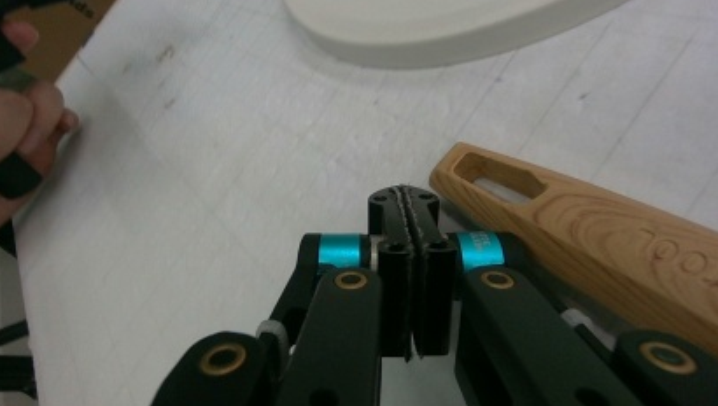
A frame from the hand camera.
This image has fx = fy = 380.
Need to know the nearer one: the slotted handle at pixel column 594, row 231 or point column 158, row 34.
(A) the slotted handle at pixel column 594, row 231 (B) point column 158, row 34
A
